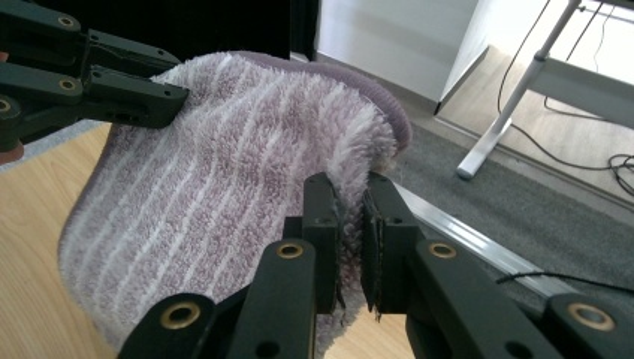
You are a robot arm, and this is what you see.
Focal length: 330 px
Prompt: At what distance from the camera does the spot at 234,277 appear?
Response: approx. 12.1 cm

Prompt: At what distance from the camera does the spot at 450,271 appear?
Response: approx. 6.3 cm

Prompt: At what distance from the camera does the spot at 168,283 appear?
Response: approx. 13.5 cm

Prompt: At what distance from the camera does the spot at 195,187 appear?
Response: approx. 14.5 cm

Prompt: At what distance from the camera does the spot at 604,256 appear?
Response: approx. 111.8 cm

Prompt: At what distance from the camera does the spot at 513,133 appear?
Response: approx. 152.1 cm

